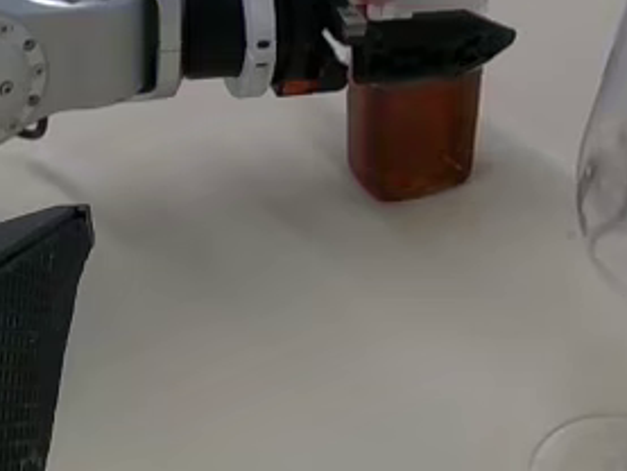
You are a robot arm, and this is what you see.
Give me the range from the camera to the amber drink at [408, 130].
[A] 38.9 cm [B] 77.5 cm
A
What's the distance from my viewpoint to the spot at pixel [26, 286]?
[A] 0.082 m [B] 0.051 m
A
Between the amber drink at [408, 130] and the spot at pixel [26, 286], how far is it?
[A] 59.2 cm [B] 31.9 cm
B
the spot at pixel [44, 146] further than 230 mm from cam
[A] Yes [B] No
A
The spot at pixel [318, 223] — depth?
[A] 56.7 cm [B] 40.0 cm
B
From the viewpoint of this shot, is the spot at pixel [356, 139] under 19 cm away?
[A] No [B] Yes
A
